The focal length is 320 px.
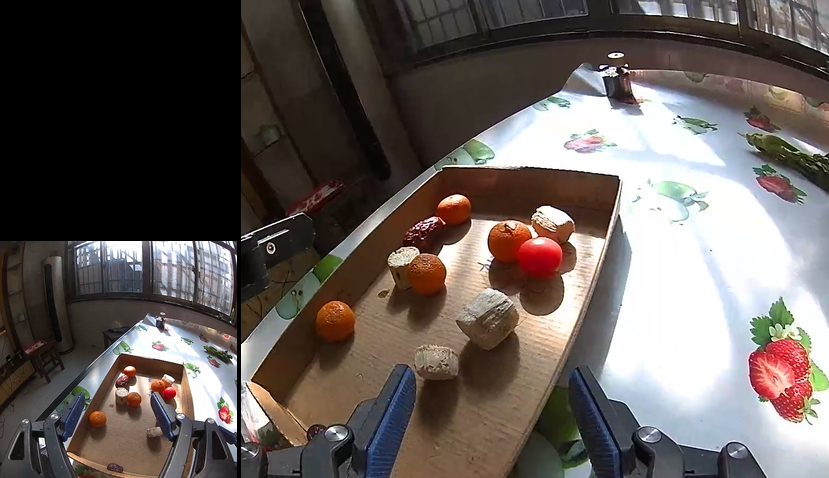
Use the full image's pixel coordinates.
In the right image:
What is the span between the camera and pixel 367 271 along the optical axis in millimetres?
265

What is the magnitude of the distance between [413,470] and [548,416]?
8.5cm

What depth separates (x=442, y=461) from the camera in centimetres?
13.9

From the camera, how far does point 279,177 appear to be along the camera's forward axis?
4.554ft

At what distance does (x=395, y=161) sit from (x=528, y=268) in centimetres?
184.0

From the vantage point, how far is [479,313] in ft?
0.594

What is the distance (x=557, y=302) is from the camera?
0.718ft

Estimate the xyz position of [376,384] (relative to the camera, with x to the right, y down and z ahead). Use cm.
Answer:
(-10.7, 9.8, 18.1)

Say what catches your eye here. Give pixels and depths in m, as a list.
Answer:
- glossy fruit-print tablecloth (676, 293): 0.212 m

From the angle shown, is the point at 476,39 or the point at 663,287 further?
the point at 476,39

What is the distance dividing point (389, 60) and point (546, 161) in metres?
1.870

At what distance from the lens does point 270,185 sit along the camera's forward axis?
4.464ft

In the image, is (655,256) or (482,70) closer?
(655,256)

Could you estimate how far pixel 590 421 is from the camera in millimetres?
88

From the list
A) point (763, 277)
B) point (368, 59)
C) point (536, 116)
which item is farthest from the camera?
point (368, 59)

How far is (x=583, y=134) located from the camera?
1.510 ft

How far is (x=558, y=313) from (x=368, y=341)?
0.484ft

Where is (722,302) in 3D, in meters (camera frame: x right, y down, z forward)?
(0.137, 0.040, 0.198)
